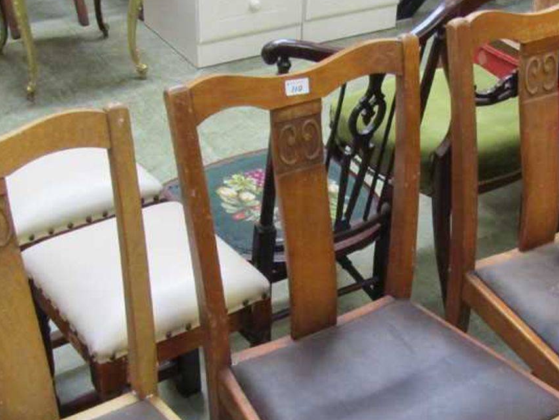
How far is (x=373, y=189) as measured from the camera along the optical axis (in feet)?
6.04

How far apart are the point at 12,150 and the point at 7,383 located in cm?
30

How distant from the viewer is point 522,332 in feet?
4.91

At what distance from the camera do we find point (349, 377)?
4.52 feet

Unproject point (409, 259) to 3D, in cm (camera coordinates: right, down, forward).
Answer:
(21, 8, 155)

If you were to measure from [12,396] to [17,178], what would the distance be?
702 mm

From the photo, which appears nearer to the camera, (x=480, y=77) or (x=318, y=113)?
(x=318, y=113)

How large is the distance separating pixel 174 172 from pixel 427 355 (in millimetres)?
1443

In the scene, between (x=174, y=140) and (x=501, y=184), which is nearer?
(x=174, y=140)

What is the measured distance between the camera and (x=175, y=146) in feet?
4.24

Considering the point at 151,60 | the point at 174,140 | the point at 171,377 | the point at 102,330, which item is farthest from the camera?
the point at 151,60

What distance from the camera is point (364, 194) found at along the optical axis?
7.16ft

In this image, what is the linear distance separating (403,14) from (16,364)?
2.95 meters

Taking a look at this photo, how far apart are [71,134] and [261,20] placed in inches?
90.5

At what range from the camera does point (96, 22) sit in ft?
12.2

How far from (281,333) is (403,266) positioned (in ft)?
2.13

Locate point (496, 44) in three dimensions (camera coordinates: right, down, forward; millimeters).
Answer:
(536, -406, 2389)

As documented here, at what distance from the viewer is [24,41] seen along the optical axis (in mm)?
3077

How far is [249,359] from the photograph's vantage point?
1427mm

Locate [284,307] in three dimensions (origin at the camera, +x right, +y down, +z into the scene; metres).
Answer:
(0.01, 0.22, 2.15)

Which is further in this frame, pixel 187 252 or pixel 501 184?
pixel 501 184

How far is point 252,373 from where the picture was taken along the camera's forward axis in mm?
1397

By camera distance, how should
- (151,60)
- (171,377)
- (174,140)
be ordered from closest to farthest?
(174,140) → (171,377) → (151,60)
